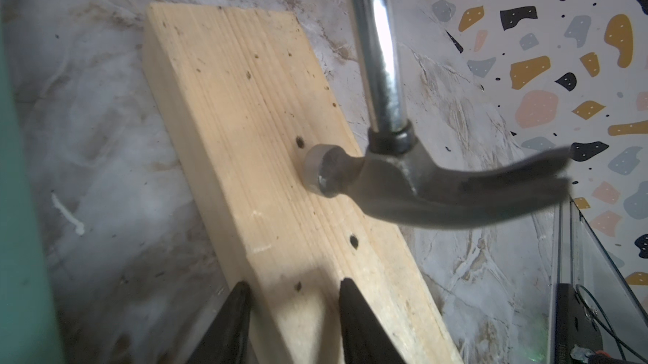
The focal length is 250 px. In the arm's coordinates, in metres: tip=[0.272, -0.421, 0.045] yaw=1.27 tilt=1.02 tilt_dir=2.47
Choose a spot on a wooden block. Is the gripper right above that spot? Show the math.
Wooden block: at (243, 94)
Spot straight below the gripper: (294, 292)
Offset right in the image: about -0.030 m
Offset up in the image: about 0.072 m
Image right, in the arm's axes = (cos(yaw), sin(yaw)) = (cos(1.27), sin(1.27)) = (0.296, 0.955)
Image up, in the arm's axes = (-sin(yaw), cos(yaw)) = (-0.955, 0.296)
Move = offset right * image right + offset up * image up = -0.030 * (0.296, 0.955) + 0.072 * (-0.955, 0.296) = (-0.078, -0.007) m
New position = tip + move = (0.272, -0.421) + (-0.078, -0.007) = (0.194, -0.428) m
Length of the move = sqrt((-0.078)^2 + (-0.007)^2) = 0.078 m
Lined up (within 0.02 m)? 0.078 >= 0.02, so no
